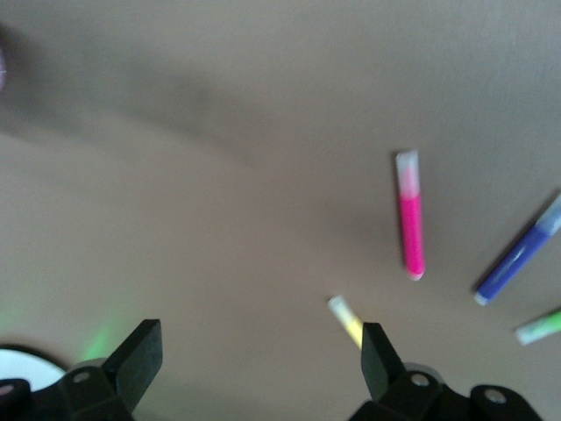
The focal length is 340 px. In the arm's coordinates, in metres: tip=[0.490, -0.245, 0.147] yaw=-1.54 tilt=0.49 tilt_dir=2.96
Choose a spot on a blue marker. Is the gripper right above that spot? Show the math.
Blue marker: at (548, 224)
Where the gripper would land: (288, 191)
Gap right in the picture ≈ 0.213 m
Gap up in the picture ≈ -0.021 m
Picture right, in the arm's axes = (cos(yaw), sin(yaw)) = (cos(-1.54), sin(-1.54)) = (0.031, -1.000)
Picture up, in the arm's axes = (-sin(yaw), cos(yaw)) = (1.000, 0.031)
Move = gap right × picture right + gap up × picture up = 0.213 × (0.031, -1.000) + (-0.021) × (1.000, 0.031) = (-0.014, -0.214) m
New position = tip + move = (0.490, -0.245) + (-0.014, -0.214) = (0.476, -0.459) m
Distance to move = √((-0.014)² + (-0.214)²) = 0.214 m
Lined up (within 0.02 m)? 0.214 ≥ 0.02, so no
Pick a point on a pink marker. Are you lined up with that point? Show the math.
Pink marker: at (406, 160)
Where the gripper would land: (288, 191)
Gap right in the picture ≈ 0.091 m
Gap up in the picture ≈ 0.033 m
Picture right, in the arm's axes = (cos(yaw), sin(yaw)) = (cos(-1.54), sin(-1.54)) = (0.031, -1.000)
Picture up, in the arm's axes = (-sin(yaw), cos(yaw)) = (1.000, 0.031)
Move = gap right × picture right + gap up × picture up = 0.091 × (0.031, -1.000) + 0.033 × (1.000, 0.031) = (0.036, -0.090) m
New position = tip + move = (0.490, -0.245) + (0.036, -0.090) = (0.526, -0.335) m
Distance to move = √(0.036² + (-0.090)²) = 0.097 m
Lined up (within 0.02 m)? 0.097 ≥ 0.02, so no
